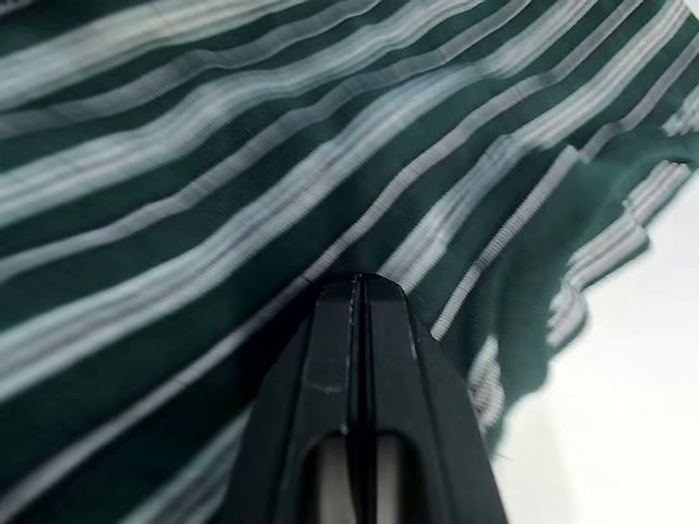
Which of the point at 466,243 or the point at 115,430 is the shorter distance from the camera?
point at 115,430
Please report the distance between the lens and the point at 262,211. Report lengths in inches. Just the number.
3.5
How far is the point at 466,284 to the point at 115,430? Report lengths in inches. Just the number.
3.8
What's the camera depth reading for the point at 543,206? Report lengths in inches. Just the number.
4.2
How far does the camera sit from the point at 466,284? Report lengths in inches. Just the number.
3.8
what depth is the point at 59,485 at
Report lengths in inches. Just the number.
3.0
Camera-to-point at 355,285 range? Report lengths in inches. Just the number.
3.4
dist the point at 262,211 to the point at 466,243? Report lengths in inches. Just the number.
2.3
